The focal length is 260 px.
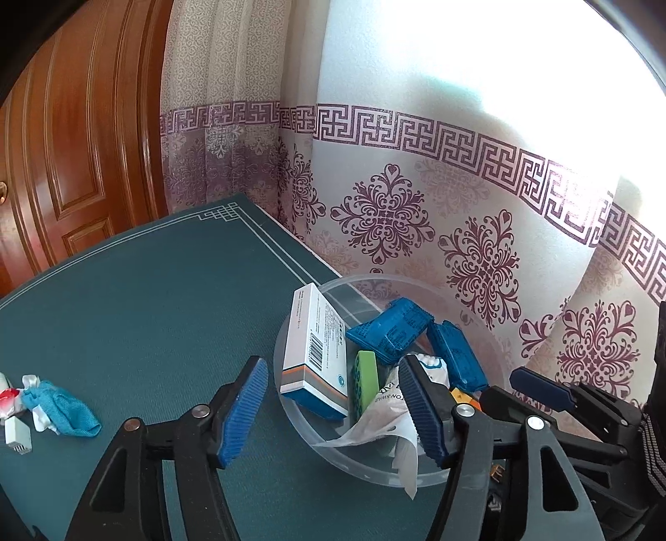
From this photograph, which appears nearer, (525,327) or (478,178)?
(525,327)

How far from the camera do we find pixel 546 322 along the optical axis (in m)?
0.166

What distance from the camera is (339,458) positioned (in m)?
0.142

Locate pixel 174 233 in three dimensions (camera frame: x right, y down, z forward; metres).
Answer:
(-0.279, -0.102, 0.374)

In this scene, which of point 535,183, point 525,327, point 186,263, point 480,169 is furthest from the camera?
point 186,263

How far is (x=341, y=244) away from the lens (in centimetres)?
35.8

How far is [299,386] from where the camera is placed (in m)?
0.154

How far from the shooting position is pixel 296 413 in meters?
0.165

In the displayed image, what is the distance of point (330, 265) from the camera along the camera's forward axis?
359mm

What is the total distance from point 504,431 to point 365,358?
15.1 cm

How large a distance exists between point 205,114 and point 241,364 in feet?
1.404

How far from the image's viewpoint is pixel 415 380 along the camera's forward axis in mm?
93

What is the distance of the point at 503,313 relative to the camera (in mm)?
225

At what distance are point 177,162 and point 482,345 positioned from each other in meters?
0.556

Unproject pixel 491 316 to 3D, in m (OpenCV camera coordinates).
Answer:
(0.173, 0.026, 0.246)

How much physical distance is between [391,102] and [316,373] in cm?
29.4

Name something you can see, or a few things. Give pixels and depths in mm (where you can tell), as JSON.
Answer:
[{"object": "tabletop", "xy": [146, 300], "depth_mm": 261}, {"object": "clear plastic bowl", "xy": [366, 466]}, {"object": "white medicine box", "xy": [319, 354], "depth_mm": 186}, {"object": "blue cloth", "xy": [63, 410]}, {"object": "green block", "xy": [365, 385], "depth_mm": 193}]

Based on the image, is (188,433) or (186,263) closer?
(188,433)
